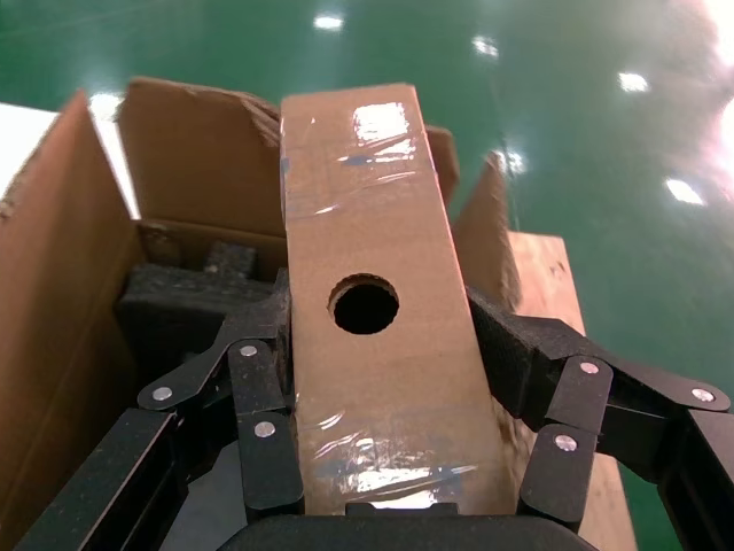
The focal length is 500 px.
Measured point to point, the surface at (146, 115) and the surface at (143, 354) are 24.0 cm apart.
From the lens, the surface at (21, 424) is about 32.0 cm away.
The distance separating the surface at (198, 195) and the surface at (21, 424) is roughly 22.0 cm.
